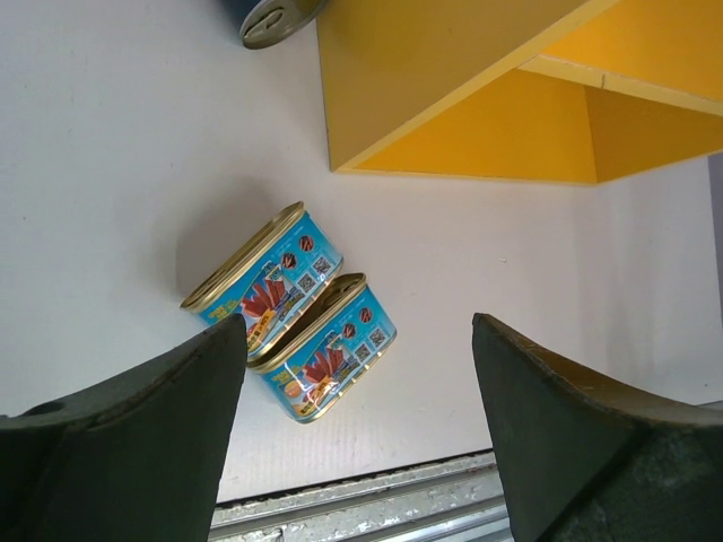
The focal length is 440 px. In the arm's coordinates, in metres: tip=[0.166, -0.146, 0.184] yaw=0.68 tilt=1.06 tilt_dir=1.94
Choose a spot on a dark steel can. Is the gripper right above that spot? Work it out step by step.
Dark steel can: pixel (264, 22)
Going straight down, the gripper lands at: (256, 324)
Gap right in the picture ≈ 0.006 m
Gap up in the picture ≈ 0.205 m
Picture right, in the arm's axes = (cos(yaw), sin(yaw)) = (cos(0.68), sin(0.68)) = (0.778, 0.629)
Picture up, in the arm's axes = (-sin(yaw), cos(yaw)) = (-0.629, 0.778)
Move = gap right * picture right + gap up * picture up = 0.006 * (0.778, 0.629) + 0.205 * (-0.629, 0.778) = (-0.124, 0.163) m
Goal = tip + move = (0.166, -0.146) + (-0.124, 0.163) = (0.042, 0.017) m
Distance to move = sqrt((-0.124)^2 + 0.163^2) = 0.205 m
Lined up (within 0.02 m)? 0.205 >= 0.02, so no
